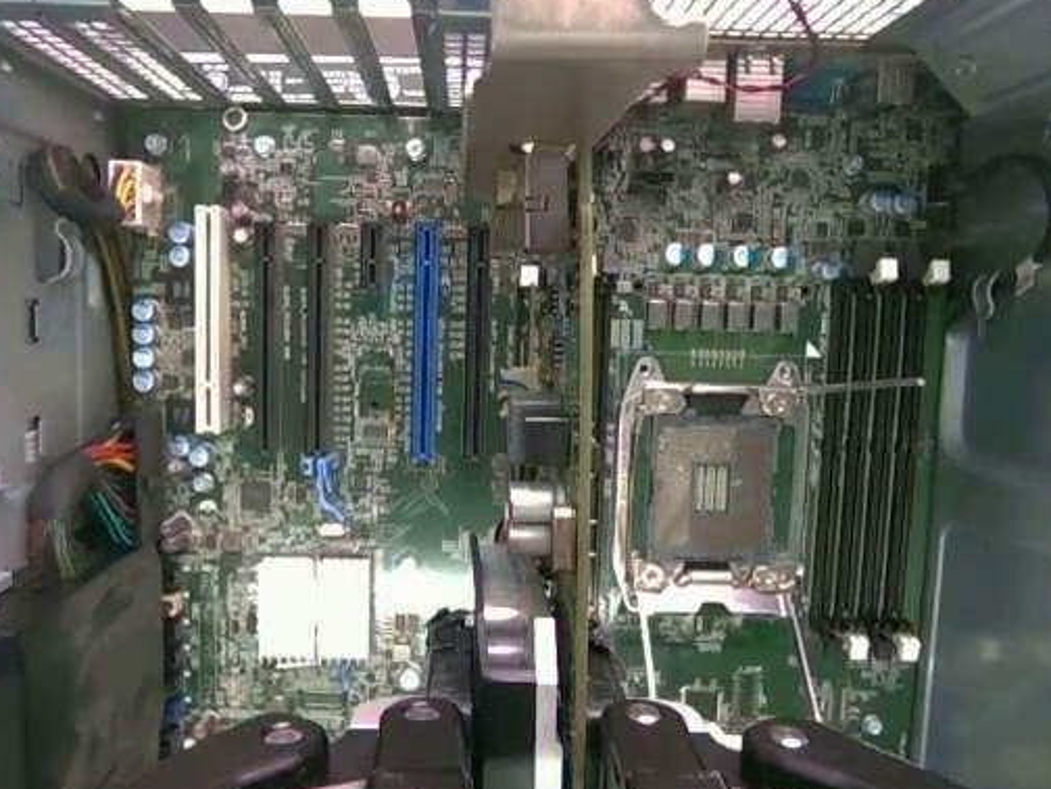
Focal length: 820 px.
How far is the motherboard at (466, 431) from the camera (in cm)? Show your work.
Actual span ≈ 30.5 cm
Edges: (170, 436), (933, 424)
Span in pixels = sqrt((933 - 170)^2 + (436 - 424)^2) = 763 px
Distance from the camera = focal length * actual span / span in pixels = 820 * 30.5 / 763 = 32.8 cm
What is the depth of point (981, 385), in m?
0.305
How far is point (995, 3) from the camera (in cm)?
22.5
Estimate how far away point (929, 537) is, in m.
0.332
